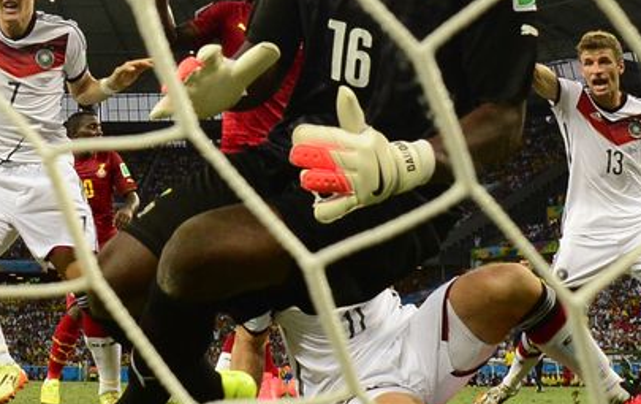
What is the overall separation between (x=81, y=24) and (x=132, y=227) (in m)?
30.0

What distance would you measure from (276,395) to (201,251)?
412cm

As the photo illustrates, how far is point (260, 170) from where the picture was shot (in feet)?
9.17

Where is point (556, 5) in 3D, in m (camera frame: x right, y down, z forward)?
(6.75, -5.61, 29.12)

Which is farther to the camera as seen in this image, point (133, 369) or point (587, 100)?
point (587, 100)

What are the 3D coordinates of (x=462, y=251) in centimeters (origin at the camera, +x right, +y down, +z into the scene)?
(425, 146, 3086)

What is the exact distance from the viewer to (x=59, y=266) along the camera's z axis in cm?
510

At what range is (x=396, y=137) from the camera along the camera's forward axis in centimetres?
267

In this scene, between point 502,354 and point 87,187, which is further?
point 502,354

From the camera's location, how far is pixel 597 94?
18.1 feet

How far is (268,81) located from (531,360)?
3.37 metres

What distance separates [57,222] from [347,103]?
11.5 feet

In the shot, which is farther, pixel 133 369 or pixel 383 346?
pixel 383 346

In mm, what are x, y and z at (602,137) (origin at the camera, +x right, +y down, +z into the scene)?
(1550, -356, 5628)

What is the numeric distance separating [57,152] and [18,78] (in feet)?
12.5

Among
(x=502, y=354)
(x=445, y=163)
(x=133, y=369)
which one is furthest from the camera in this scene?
(x=502, y=354)

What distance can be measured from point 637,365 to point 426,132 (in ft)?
50.0

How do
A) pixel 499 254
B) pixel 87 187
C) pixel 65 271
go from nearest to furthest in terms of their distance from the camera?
pixel 65 271 < pixel 87 187 < pixel 499 254

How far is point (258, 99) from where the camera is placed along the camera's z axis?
9.44 ft

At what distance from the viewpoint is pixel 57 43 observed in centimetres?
515

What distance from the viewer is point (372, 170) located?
1842mm

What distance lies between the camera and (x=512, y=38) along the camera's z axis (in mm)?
2478

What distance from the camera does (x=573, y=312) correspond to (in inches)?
55.4
